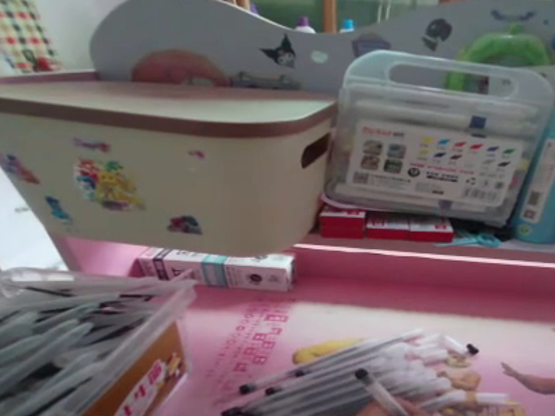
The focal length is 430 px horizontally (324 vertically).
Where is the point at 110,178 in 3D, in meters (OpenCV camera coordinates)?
(-0.103, -0.022, 0.321)

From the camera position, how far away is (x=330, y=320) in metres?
0.46

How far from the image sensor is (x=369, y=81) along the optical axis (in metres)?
0.34

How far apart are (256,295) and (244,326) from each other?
0.07 meters

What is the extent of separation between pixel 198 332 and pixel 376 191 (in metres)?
0.27

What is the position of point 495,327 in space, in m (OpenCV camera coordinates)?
(0.235, 0.173, 0.409)

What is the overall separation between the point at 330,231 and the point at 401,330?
6.88 inches

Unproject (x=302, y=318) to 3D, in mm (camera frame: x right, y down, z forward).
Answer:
(27, 164, 465)

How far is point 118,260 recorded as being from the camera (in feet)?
1.77

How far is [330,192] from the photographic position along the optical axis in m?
0.38

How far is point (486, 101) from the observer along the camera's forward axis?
0.32 meters

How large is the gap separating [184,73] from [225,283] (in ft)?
0.98

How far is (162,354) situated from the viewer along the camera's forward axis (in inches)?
13.16

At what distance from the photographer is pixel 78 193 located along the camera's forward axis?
343 millimetres

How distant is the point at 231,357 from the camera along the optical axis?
414 millimetres

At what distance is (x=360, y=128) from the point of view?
35.4 cm
